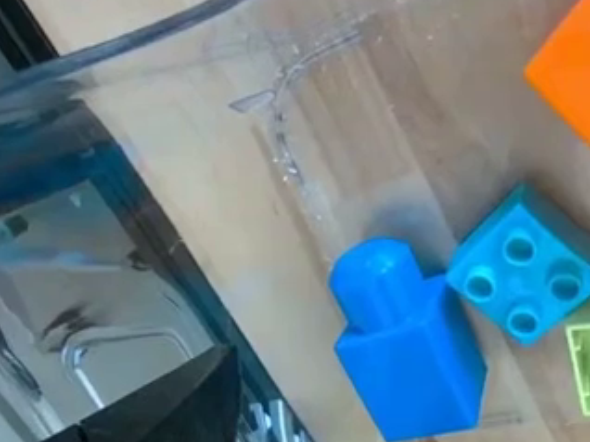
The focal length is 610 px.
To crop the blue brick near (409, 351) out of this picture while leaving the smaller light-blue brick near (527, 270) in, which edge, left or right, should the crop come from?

Left.

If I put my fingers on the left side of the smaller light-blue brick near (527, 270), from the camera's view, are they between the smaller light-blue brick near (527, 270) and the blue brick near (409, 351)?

Yes.

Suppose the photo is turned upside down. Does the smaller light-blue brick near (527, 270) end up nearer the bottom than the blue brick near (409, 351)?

Yes.

